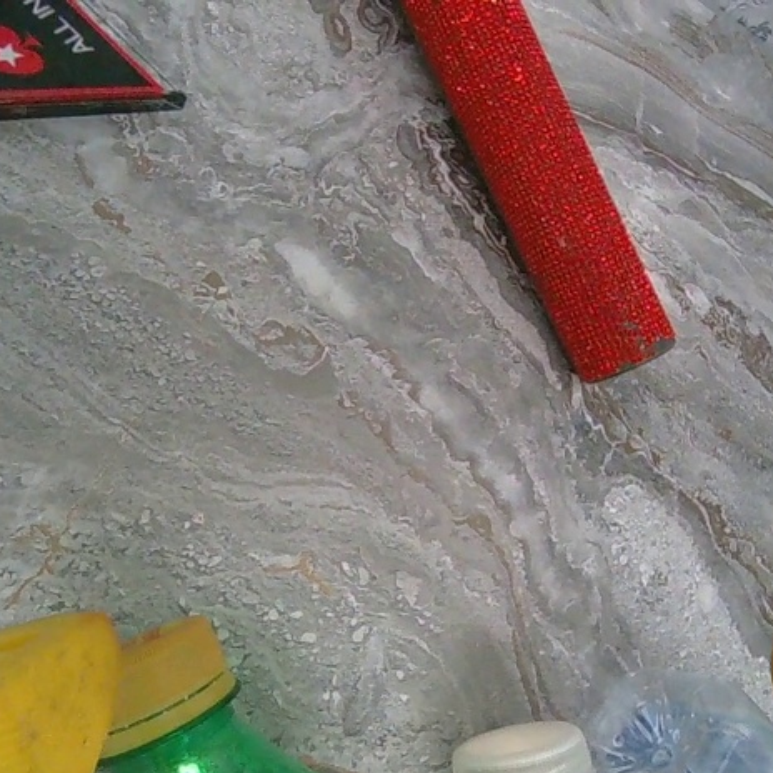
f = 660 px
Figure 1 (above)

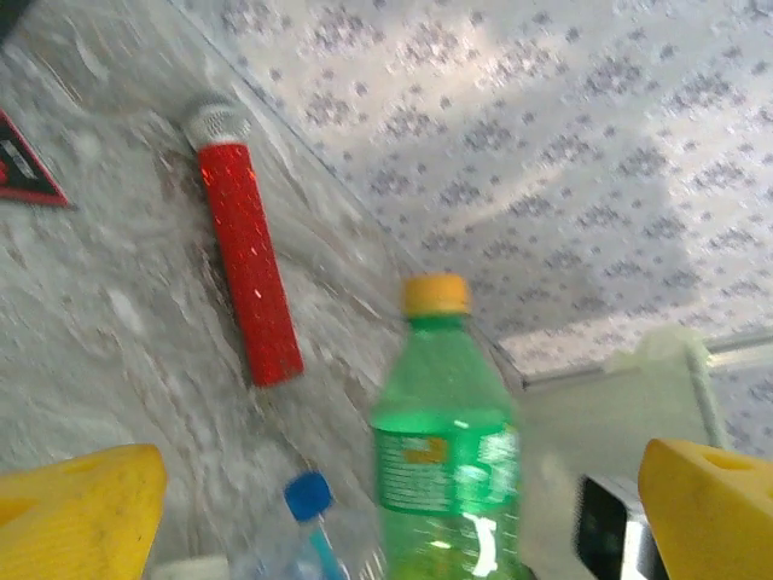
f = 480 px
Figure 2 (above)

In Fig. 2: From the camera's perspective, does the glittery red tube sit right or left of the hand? left
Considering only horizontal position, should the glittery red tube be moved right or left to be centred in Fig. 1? left
